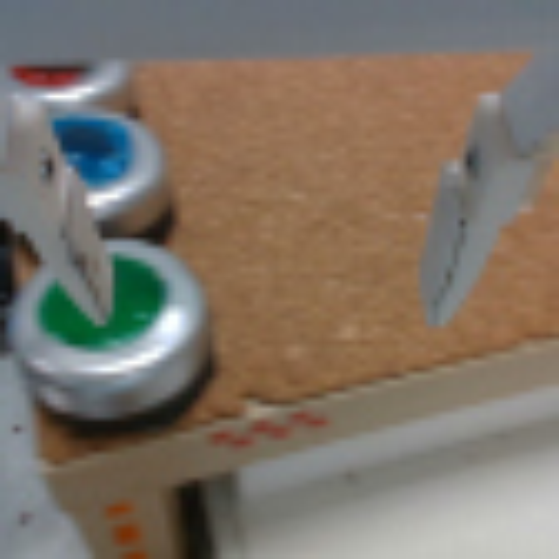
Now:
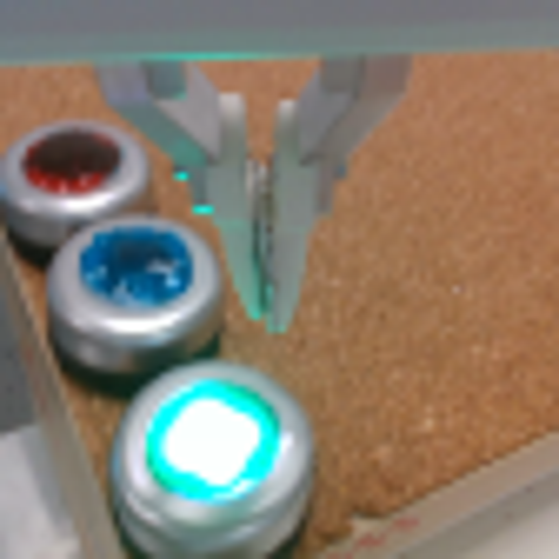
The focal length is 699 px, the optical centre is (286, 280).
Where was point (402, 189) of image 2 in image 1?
[394, 119]
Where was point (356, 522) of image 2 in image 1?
[250, 405]
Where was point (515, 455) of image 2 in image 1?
[432, 373]
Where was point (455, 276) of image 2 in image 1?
[422, 205]
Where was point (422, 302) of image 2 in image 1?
[379, 224]
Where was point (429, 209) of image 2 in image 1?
[416, 140]
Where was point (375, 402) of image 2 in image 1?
[302, 306]
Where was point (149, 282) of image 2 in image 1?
[92, 164]
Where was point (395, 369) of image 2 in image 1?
[332, 280]
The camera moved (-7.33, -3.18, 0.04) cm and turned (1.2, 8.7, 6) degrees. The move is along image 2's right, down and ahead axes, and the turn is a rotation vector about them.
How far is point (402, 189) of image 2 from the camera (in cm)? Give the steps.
Same point in image 1: (394, 119)
Lens distortion: small
Corrected for the turn = (394, 119) rotated by (-1.2, -8.7, -6) degrees = (271, 131)
Shift in x = 271 - 402 = -131 px
Pixels from centre = 271 - 286 = -15 px
Depth = (focal length * move right - pixels from centre * move ahead) / shift = (699 * (-7.33) - (-15) * 0.04) / (-131) = (-5123.67 - (-0.6)) / (-131) = -5123.07 / (-131) = 39.1 cm
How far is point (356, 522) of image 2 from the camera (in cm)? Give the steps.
Same point in image 1: (250, 405)
Lens distortion: small
Corrected for the turn = (250, 405) rotated by (-1.2, -8.7, -6) degrees = (156, 431)
Shift in x = 156 - 356 = -200 px
Pixels from centre = 156 - 286 = -130 px
Depth = (focal length * move right - pixels from centre * move ahead) / shift = (699 * (-7.33) - (-130) * 0.04) / (-200) = (-5123.67 - (-5.2)) / (-200) = -5118.47 / (-200) = 25.6 cm
